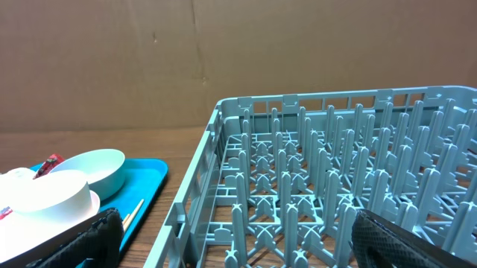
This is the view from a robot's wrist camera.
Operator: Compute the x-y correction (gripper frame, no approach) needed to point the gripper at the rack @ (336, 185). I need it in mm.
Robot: 111 mm to the right; 94 mm down.
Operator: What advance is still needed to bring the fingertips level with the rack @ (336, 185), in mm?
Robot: 149 mm.
